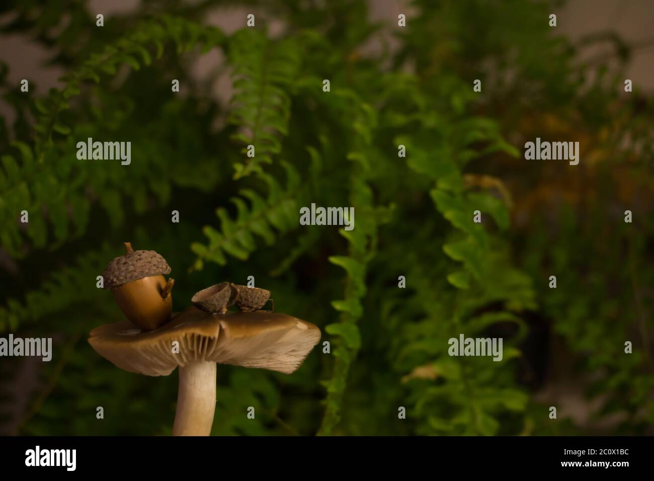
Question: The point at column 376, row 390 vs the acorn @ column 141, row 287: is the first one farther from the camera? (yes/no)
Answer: yes

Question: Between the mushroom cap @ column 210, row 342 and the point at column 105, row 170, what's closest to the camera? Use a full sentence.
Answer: Of the mushroom cap @ column 210, row 342 and the point at column 105, row 170, the lower depth value goes to the mushroom cap @ column 210, row 342.

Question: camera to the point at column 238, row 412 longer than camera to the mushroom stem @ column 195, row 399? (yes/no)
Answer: yes

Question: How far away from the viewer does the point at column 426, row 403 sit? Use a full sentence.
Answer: The point at column 426, row 403 lies at roughly 29.1 cm from the camera.

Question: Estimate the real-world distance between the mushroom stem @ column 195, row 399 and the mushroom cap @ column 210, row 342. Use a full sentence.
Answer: As the crow flies, the mushroom stem @ column 195, row 399 to the mushroom cap @ column 210, row 342 is 2.5 cm.

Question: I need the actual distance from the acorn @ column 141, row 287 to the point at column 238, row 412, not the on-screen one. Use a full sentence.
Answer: The 3D distance between the acorn @ column 141, row 287 and the point at column 238, row 412 comes to 9.8 cm.

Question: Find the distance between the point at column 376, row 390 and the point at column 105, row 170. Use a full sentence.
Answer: distance from the point at column 376, row 390 to the point at column 105, row 170 is roughly 15.7 cm

